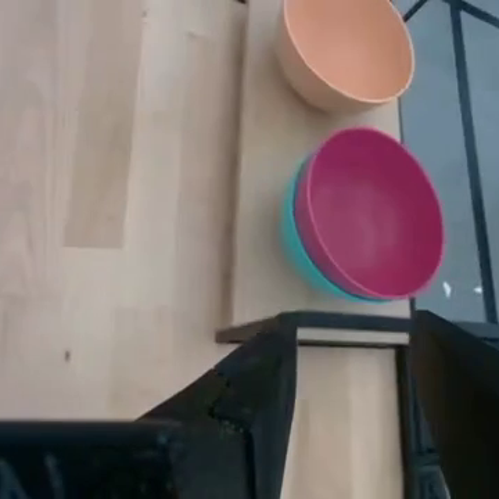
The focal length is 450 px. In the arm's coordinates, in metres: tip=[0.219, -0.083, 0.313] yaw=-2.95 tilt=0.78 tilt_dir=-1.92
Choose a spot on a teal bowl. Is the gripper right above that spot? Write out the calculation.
Teal bowl: at (289, 228)
Spot straight below the gripper: (147, 368)
Gap right in the picture ~ 0.085 m
Gap up in the picture ~ 0.112 m
Picture right, in the arm's axes = (cos(yaw), sin(yaw)) = (cos(-2.95), sin(-2.95)) = (-0.982, -0.190)
Picture up, in the arm's axes = (-sin(yaw), cos(yaw)) = (0.190, -0.982)
Move = gap right * picture right + gap up * picture up = 0.085 * (-0.982, -0.190) + 0.112 * (0.190, -0.982) = (-0.062, -0.126) m
New position = tip + move = (0.219, -0.083) + (-0.062, -0.126) = (0.157, -0.209) m
Length of the move = sqrt((-0.062)**2 + (-0.126)**2) = 0.140 m
Lined up (within 0.02 m)? 0.140 >= 0.02, so no
